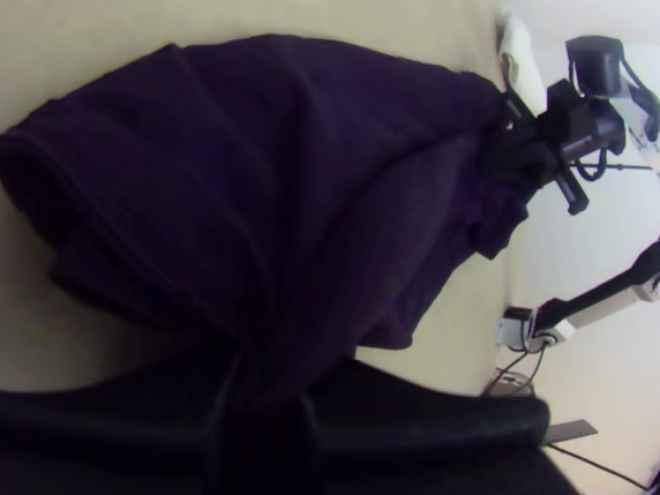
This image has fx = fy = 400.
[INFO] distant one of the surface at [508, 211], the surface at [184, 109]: The surface at [508, 211]
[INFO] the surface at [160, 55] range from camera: 0.12 metres
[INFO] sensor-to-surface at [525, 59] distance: 0.68 metres
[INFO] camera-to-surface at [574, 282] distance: 0.97 metres
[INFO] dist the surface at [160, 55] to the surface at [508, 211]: 0.40 metres
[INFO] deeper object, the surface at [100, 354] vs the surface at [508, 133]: The surface at [508, 133]
